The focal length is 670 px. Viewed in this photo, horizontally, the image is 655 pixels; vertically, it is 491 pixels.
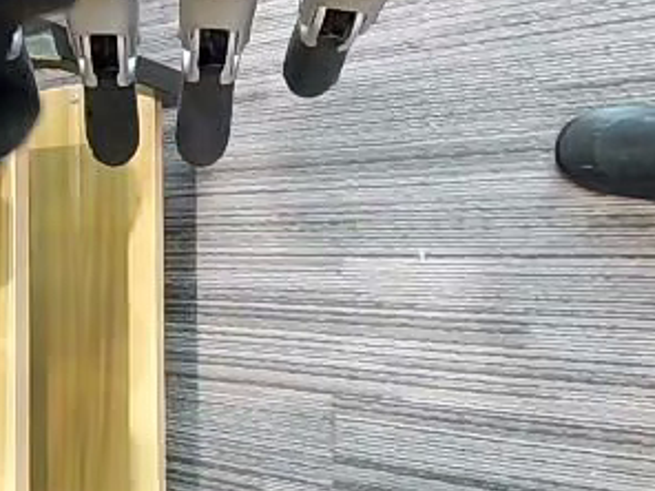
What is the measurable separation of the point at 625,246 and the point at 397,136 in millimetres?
186

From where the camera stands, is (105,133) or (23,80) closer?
(23,80)

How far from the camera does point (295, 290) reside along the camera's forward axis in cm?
64.7

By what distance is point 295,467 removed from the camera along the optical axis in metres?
0.656

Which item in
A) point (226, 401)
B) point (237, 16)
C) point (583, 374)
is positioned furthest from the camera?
point (226, 401)

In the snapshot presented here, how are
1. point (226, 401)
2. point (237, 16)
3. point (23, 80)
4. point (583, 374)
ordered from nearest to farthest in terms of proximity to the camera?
point (23, 80)
point (237, 16)
point (583, 374)
point (226, 401)

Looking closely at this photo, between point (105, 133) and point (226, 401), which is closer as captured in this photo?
point (105, 133)

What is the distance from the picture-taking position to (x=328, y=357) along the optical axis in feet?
2.104

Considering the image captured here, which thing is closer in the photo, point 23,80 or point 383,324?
point 23,80

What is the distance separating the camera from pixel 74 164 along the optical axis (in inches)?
23.40

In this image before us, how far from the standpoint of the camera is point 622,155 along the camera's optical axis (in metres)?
0.539

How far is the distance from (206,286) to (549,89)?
0.351 meters

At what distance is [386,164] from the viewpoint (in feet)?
2.015

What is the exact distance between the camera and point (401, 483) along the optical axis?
2.053ft

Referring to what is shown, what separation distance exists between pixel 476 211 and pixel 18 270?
36.9cm

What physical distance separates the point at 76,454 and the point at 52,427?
35mm

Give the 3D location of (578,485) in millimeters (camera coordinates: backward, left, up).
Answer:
(-584, -181, -178)

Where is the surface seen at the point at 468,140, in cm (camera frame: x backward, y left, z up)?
(-59.2, -11.2, 8.9)

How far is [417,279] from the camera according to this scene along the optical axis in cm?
61.2

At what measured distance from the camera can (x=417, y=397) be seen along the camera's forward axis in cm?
61.8

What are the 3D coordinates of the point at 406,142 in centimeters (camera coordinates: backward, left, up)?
(-60.8, -6.5, 9.0)

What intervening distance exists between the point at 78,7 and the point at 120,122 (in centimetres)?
4.5

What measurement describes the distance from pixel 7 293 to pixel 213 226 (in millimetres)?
275
